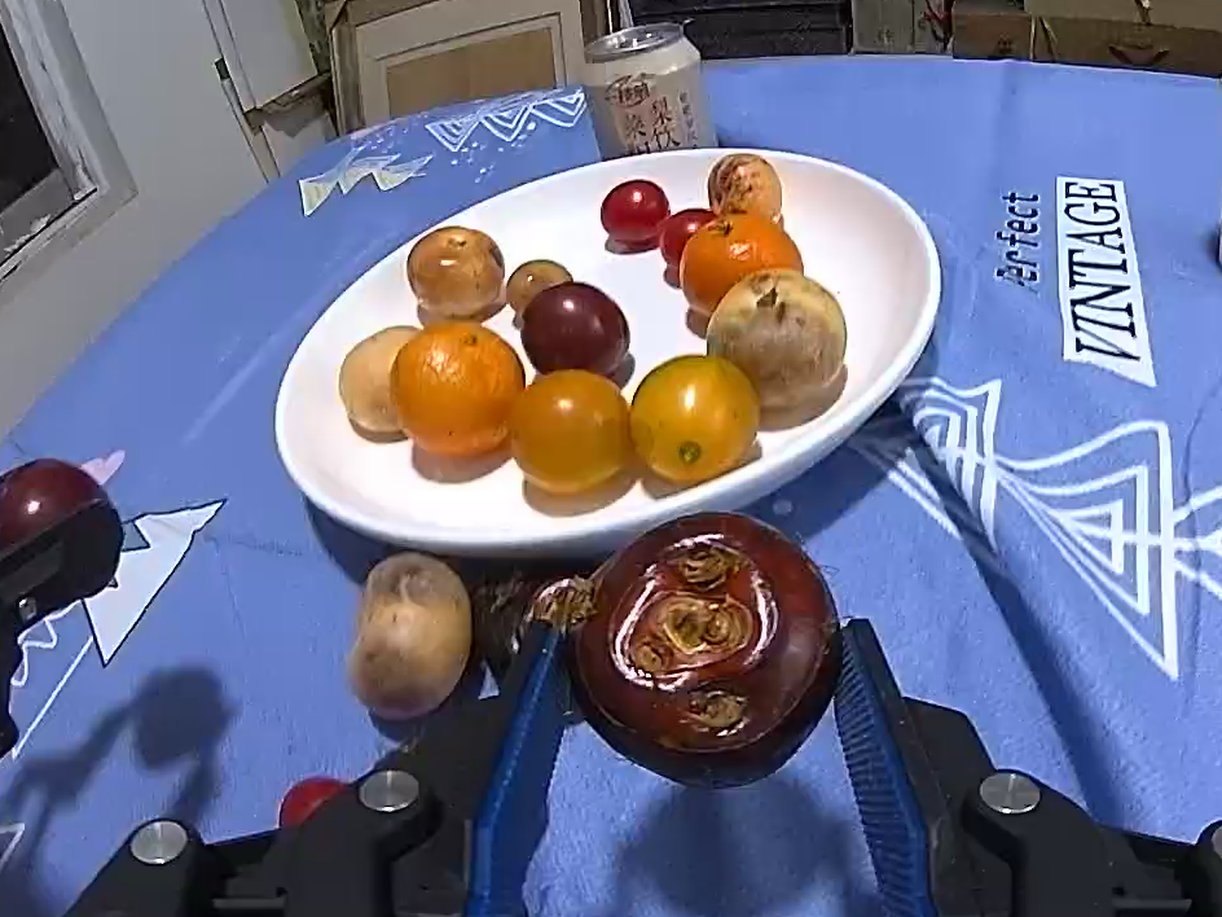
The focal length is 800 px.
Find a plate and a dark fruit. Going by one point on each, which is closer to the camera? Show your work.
Plate: pixel (866, 248), depth ~ 30.7 cm
Dark fruit: pixel (708, 645), depth ~ 10.8 cm
Compare the depths: 10.8 < 30.7
Closer: dark fruit
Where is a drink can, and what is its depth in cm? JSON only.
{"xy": [644, 78], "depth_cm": 37.0}
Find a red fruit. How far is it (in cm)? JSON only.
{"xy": [636, 207], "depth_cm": 35.4}
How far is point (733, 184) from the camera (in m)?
0.329
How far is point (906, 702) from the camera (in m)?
0.096
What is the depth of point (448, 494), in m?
0.261
